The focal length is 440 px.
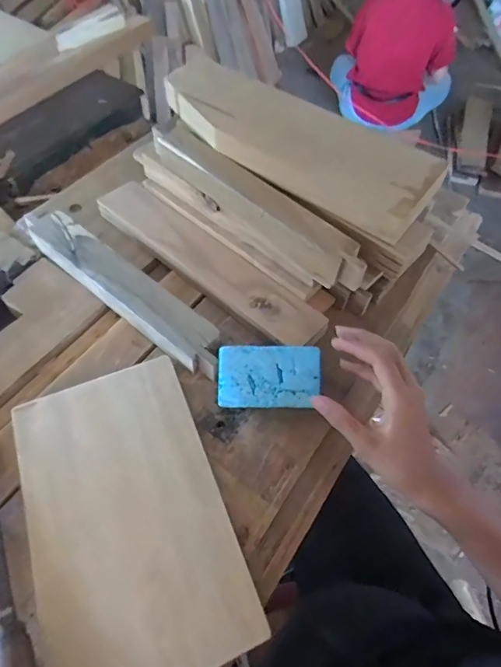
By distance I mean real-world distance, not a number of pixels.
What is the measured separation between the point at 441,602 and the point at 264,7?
278.5 centimetres

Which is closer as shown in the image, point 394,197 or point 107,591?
point 107,591

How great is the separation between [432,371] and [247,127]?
1.26 metres

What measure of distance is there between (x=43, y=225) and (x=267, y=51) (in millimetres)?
2306

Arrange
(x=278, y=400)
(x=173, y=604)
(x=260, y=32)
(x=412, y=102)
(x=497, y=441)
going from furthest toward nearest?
(x=260, y=32)
(x=412, y=102)
(x=497, y=441)
(x=278, y=400)
(x=173, y=604)

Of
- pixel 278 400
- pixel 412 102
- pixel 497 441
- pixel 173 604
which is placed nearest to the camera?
pixel 173 604

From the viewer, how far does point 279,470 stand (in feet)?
1.38

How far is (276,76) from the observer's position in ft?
8.08

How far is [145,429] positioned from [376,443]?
0.708ft

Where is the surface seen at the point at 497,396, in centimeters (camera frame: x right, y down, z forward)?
(84.3, 21.6, 149.2)

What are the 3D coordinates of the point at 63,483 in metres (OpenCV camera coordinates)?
(-0.165, 0.133, 0.385)

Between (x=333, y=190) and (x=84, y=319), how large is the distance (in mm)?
314

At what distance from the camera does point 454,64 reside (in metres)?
2.33

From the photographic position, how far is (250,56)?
2194 millimetres

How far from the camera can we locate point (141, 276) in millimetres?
494

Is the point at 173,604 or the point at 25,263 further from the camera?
the point at 25,263

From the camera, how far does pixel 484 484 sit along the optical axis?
1.30 metres

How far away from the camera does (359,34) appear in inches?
73.21

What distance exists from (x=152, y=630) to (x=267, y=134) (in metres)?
0.48

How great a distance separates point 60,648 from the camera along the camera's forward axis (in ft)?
1.06

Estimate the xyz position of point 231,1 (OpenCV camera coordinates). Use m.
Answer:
(-0.090, -1.563, 2.054)

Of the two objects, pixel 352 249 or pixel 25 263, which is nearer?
pixel 352 249

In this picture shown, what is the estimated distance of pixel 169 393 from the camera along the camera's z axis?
0.44 metres
